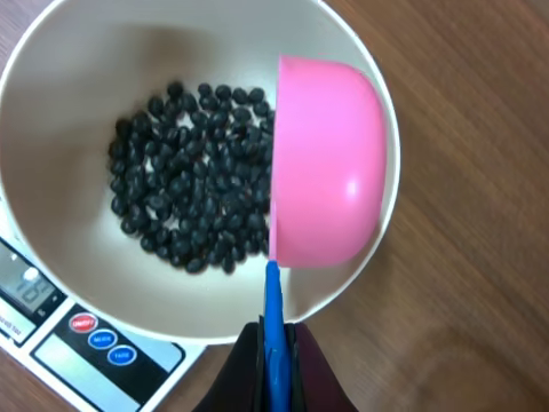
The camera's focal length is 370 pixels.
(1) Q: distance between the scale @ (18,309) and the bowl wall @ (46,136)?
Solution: It's about 4 in.
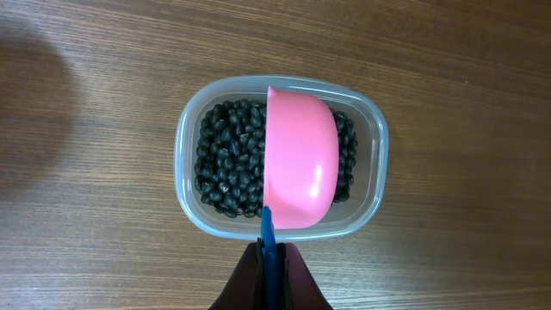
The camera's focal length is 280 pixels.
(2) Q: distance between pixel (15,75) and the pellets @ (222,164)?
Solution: It's about 7 in.
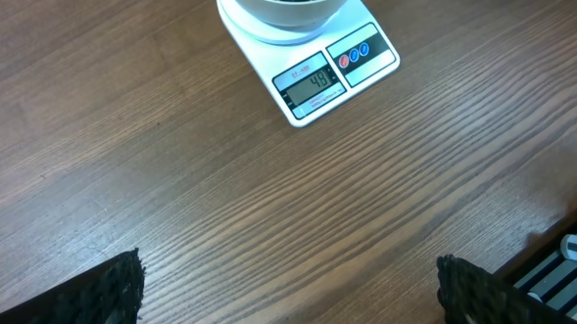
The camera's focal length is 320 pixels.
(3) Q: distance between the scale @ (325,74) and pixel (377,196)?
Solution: It's about 6 in.
